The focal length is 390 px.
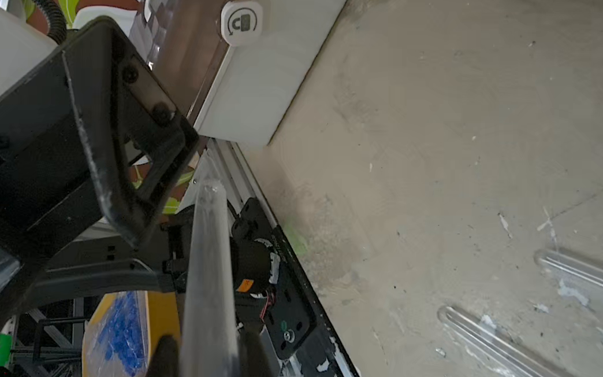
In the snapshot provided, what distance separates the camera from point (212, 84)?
47.2 centimetres

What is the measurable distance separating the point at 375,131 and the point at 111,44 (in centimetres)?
34.8

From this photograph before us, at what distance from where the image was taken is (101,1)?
50.1 cm

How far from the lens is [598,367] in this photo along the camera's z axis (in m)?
0.299

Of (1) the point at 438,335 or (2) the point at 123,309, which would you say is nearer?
(1) the point at 438,335

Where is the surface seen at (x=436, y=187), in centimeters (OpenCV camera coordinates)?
(11.1, -0.4, 38.7)

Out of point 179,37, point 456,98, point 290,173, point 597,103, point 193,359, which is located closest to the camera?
point 193,359

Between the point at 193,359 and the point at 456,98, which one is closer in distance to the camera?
the point at 193,359

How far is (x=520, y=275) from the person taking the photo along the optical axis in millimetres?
333

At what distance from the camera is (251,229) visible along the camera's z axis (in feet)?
1.869

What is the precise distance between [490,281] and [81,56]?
1.069ft

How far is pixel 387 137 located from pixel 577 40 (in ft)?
0.523

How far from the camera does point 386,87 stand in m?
0.444

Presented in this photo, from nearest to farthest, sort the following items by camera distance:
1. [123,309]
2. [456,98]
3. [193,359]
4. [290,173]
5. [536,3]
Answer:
[193,359] → [536,3] → [456,98] → [290,173] → [123,309]

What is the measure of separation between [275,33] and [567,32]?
270 millimetres

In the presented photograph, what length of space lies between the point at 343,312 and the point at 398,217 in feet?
0.362

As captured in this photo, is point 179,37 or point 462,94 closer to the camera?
point 462,94

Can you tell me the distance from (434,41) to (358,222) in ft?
0.602

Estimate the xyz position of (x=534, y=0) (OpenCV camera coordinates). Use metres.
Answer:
(0.177, -0.141, 0.348)

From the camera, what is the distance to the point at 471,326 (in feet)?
1.156

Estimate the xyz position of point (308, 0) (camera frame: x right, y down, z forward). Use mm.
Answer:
(7, -214, 470)

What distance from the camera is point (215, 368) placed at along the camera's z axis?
0.293 feet

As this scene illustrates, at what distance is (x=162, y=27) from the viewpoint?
410mm
